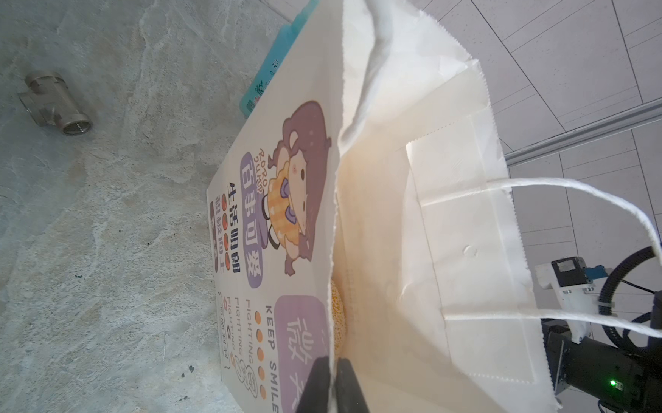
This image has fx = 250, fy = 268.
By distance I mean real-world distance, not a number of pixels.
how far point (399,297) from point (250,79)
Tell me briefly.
They're about 0.343m apart.
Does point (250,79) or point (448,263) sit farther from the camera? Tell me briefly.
I'd go with point (250,79).
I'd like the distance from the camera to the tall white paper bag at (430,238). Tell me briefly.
The tall white paper bag at (430,238) sits about 0.215m away.
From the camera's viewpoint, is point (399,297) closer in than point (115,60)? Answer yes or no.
yes
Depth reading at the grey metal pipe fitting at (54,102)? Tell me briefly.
The depth is 0.236m.
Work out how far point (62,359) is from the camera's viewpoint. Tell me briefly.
Roughly 0.210m from the viewpoint.
